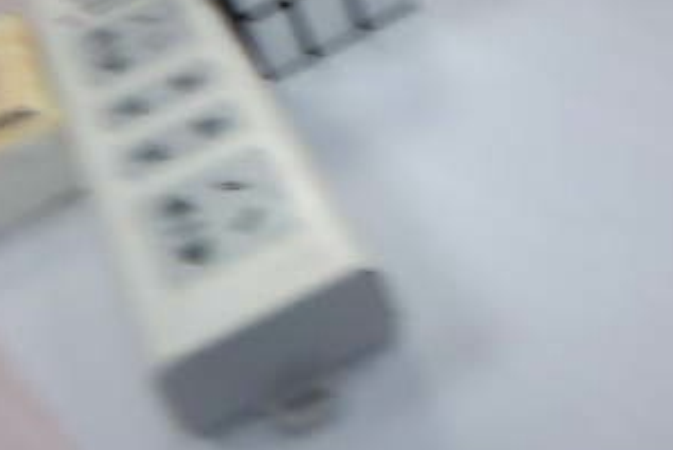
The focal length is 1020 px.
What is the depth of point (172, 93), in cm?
28.4
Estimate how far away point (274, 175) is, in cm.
24.9
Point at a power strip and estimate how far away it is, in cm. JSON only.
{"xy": [249, 286], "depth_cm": 22.5}
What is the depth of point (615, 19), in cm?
31.4
